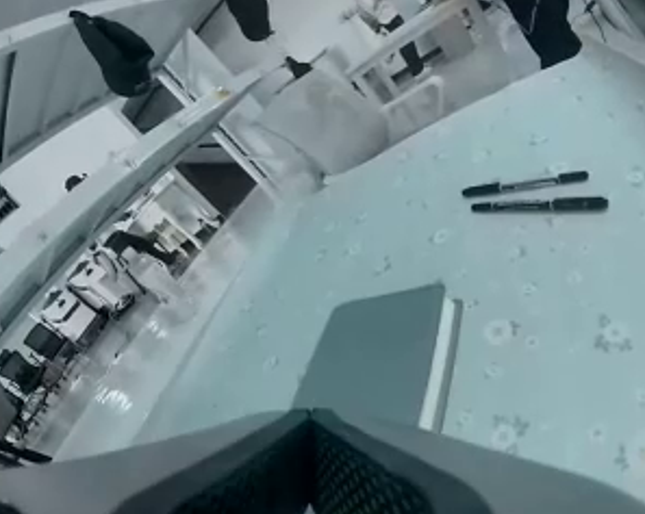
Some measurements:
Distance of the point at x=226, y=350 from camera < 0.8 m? yep
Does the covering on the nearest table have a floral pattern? Yes, it does
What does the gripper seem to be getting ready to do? Possibly handle items on a table
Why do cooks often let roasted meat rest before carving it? So it keeps more of its juices
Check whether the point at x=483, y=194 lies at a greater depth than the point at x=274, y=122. nope
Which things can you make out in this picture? A closed book, two dark pens, a flower-patterned table covering, chairs, and other furniture in the background.
